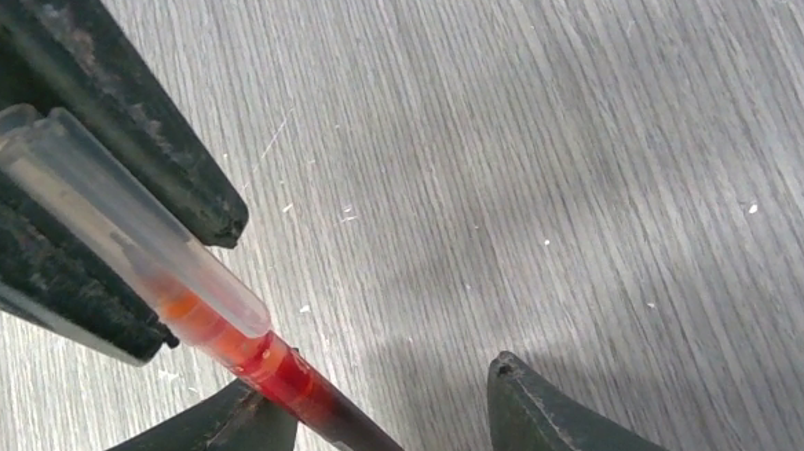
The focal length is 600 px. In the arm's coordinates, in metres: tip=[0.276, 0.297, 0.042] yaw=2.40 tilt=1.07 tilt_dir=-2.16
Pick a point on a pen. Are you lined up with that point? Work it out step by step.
Pen: at (46, 150)
Spot straight below the gripper: (389, 364)
Gap right in the image ~ -0.008 m
Gap up in the image ~ 0.018 m
Image right, in the arm's axes = (cos(yaw), sin(yaw)) = (cos(2.40), sin(2.40)) = (-0.737, 0.675)
Image up, in the arm's axes = (-sin(yaw), cos(yaw)) = (-0.675, -0.737)
Move = gap right * image right + gap up * image up = -0.008 * (-0.737, 0.675) + 0.018 * (-0.675, -0.737) = (-0.006, -0.019) m
New position = tip + move = (0.276, 0.297) + (-0.006, -0.019) = (0.270, 0.278) m
Length of the move = sqrt((-0.006)**2 + (-0.019)**2) = 0.01992 m
Lined up (within 0.02 m)? 0.01992 < 0.02, so yes
